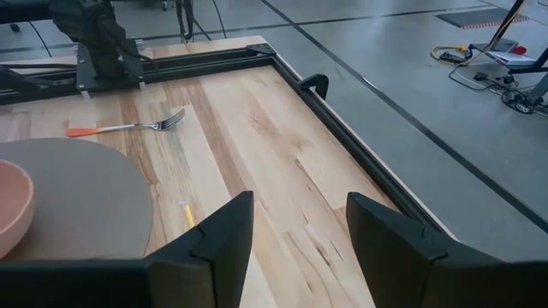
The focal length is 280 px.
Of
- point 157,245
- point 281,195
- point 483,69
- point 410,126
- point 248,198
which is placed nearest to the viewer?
point 248,198

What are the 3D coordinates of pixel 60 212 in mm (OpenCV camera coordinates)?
(-291, 78, 370)

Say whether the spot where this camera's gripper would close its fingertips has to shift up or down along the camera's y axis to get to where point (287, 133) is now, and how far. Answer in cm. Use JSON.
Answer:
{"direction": "up", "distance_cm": 5.8}

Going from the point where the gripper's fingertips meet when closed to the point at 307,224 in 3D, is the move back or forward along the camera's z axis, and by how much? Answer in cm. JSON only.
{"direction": "forward", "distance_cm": 27.7}

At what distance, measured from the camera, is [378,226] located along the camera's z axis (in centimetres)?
7.9

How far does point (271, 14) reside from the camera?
10.778 feet

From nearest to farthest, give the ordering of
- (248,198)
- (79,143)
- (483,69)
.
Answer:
(248,198)
(79,143)
(483,69)

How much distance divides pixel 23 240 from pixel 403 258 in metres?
0.444

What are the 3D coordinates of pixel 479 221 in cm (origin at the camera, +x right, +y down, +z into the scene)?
(106.7, 34.8, 144.8)

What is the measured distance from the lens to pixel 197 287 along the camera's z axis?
0.166 feet

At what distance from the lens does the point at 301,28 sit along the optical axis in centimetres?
313.0

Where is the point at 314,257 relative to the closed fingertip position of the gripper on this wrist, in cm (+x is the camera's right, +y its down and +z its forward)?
(3.8, 11.1, 24.4)

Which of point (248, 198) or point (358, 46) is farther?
point (358, 46)

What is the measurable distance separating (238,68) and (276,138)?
0.867 feet

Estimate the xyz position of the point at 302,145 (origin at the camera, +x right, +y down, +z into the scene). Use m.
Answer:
(0.046, -0.016, 0.500)

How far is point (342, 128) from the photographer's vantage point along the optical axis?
0.524 metres

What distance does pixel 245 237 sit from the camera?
89mm

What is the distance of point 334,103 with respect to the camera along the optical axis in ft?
6.981

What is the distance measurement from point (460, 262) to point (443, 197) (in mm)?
1747

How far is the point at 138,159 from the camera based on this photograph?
17.64 inches

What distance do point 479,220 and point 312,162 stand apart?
1.443 m

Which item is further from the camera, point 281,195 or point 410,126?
point 410,126

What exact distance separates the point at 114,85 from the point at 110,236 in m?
0.344

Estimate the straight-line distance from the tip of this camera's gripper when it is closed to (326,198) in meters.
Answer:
0.322

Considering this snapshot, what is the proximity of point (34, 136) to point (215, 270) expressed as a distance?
571 mm

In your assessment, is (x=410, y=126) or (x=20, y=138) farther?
(x=410, y=126)

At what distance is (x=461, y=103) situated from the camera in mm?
2249
